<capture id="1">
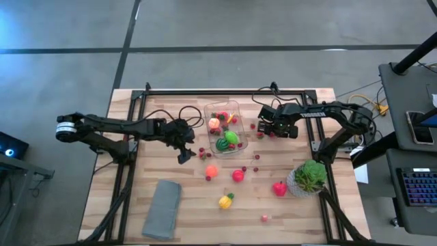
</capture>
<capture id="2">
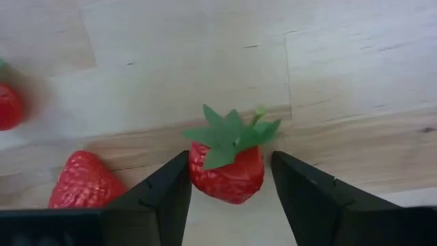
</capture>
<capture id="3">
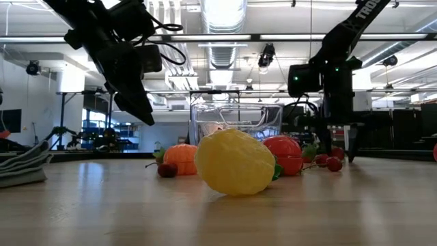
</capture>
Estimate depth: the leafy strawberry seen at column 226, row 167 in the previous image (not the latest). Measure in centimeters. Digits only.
9.0

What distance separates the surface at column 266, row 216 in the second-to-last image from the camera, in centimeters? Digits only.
12.1

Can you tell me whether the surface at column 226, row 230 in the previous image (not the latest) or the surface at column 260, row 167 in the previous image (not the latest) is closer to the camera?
surface at column 260, row 167 in the previous image (not the latest)

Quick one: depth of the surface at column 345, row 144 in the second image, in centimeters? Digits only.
10.8

